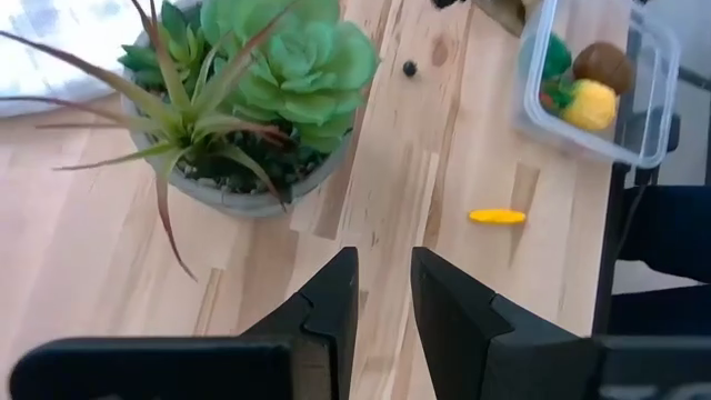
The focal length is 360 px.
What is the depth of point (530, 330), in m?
0.060
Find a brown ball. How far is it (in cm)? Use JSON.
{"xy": [603, 66], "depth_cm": 39.3}
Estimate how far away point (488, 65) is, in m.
0.404
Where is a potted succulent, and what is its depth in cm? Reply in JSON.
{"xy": [250, 70], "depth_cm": 17.2}
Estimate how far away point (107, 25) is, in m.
0.282
